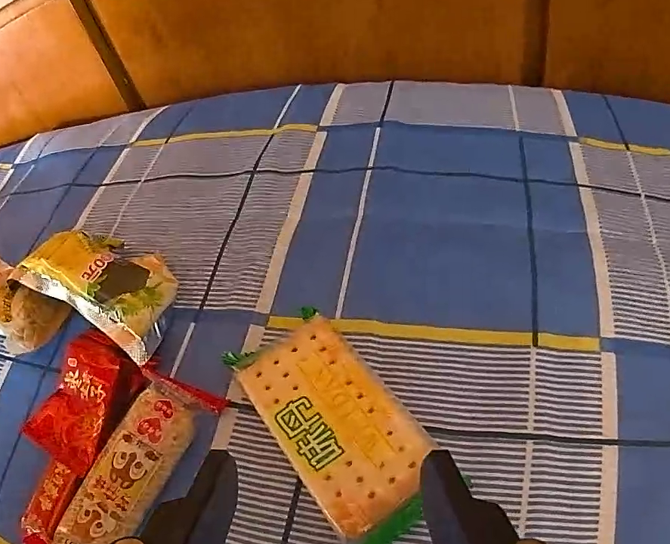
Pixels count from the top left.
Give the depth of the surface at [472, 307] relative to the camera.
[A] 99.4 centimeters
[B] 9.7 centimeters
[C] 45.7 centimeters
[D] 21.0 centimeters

D

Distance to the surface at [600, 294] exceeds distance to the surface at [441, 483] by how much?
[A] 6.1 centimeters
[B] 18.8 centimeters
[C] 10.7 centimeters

C

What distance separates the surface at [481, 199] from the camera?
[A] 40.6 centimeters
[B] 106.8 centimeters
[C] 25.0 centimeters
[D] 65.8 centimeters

C

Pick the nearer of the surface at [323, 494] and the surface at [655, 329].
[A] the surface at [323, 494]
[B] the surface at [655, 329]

A

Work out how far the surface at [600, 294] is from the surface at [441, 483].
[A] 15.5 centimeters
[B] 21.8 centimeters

A

